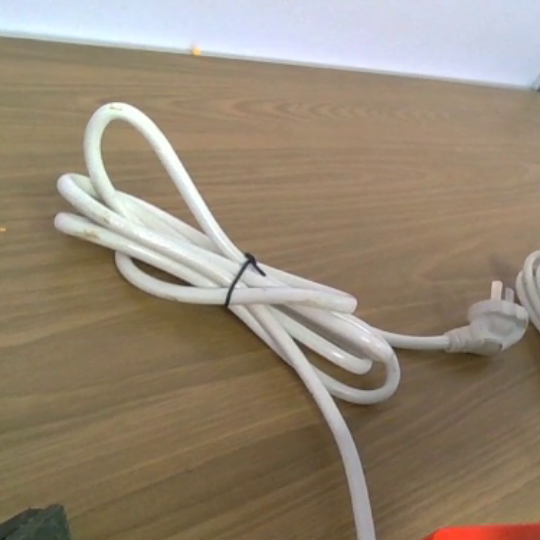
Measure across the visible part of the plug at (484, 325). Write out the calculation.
Actual size ≈ 3.0 cm
Endpoints: (468, 310), (508, 346)
Size in the image = sqrt((508 - 468)^2 + (346 - 310)^2) = 54 px
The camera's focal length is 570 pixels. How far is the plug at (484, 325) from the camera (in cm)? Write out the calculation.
Depth = focal length * actual size / size in the image = 570 * 3.0 / 54 = 31.7 cm
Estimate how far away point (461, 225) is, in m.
0.42
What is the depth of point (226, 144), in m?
0.35
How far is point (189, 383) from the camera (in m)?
0.24
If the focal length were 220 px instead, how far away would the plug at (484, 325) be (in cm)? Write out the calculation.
Depth = focal length * actual size / size in the image = 220 * 3.0 / 54 = 12.2 cm
